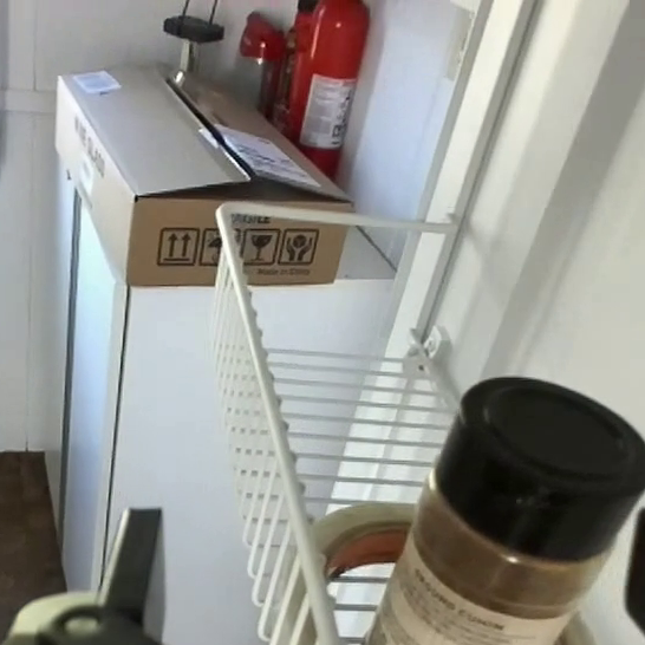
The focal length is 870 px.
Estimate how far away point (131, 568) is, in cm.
13.1
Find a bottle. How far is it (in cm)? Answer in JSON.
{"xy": [492, 567], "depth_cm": 20.3}
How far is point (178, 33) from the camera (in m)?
1.283
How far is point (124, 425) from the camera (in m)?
1.116
